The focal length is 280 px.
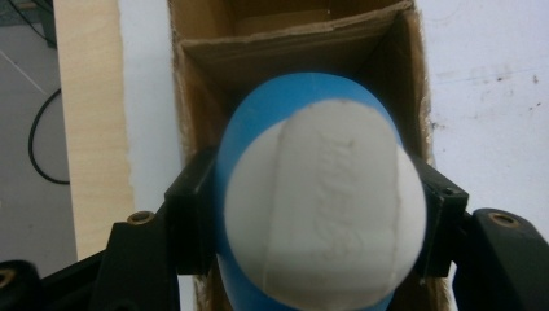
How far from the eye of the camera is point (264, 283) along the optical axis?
0.202ft

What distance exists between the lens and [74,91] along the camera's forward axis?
0.322 metres

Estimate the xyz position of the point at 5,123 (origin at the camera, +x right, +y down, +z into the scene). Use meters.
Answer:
(-1.039, -0.124, 1.078)

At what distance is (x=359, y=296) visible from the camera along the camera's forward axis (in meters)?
0.060

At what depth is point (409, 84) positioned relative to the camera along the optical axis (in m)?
0.114

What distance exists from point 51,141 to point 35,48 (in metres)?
0.369

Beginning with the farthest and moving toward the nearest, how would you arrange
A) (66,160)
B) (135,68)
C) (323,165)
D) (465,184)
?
(66,160), (135,68), (465,184), (323,165)

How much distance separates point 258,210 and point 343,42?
0.096 meters

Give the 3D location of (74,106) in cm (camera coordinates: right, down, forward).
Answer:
(-23.1, -5.6, 32.2)

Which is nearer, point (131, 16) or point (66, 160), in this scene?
point (131, 16)

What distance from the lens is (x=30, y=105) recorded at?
107.2 centimetres

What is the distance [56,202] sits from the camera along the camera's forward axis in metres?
1.052

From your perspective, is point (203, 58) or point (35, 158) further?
point (35, 158)

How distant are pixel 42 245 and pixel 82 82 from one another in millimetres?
1074

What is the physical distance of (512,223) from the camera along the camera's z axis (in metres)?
0.070

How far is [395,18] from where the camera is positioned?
113mm

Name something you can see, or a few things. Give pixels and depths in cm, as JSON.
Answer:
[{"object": "gripped blue bottle", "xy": [320, 207], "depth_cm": 6.1}]

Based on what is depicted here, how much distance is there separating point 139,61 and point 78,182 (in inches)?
6.10
